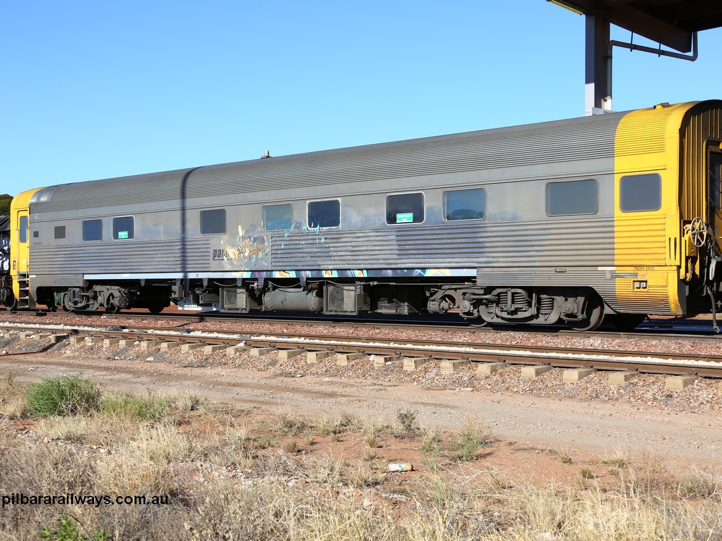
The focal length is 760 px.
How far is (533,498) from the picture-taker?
15.3ft

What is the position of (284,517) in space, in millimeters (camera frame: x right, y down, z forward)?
(-447, 1437, 4444)

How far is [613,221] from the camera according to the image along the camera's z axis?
1211 centimetres

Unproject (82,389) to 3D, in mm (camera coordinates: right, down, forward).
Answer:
(-3126, 1342, 8574)

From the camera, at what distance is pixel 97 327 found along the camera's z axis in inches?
657

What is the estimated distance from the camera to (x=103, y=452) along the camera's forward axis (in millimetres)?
6160

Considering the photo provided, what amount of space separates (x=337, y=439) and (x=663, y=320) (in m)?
11.6

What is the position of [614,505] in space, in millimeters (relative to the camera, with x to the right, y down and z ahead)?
(1530, 1423, 4619)

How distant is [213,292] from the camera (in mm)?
18081

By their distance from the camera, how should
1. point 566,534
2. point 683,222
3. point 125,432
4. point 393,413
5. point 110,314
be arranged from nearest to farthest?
point 566,534 < point 125,432 < point 393,413 < point 683,222 < point 110,314

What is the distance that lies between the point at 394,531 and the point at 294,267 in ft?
38.6

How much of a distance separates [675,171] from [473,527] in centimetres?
866

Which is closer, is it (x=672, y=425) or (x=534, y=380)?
(x=672, y=425)

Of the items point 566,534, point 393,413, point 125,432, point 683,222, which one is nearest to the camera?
point 566,534

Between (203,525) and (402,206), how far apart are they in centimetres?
1055

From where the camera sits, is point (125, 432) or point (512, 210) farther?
point (512, 210)

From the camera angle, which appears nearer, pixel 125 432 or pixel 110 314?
pixel 125 432

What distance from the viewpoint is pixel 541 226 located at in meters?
12.8

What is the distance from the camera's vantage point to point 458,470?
595 cm

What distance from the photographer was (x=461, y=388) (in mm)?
9974

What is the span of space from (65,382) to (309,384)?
3.25 meters

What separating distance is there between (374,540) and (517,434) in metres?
3.53

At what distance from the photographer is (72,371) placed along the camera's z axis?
11952 millimetres
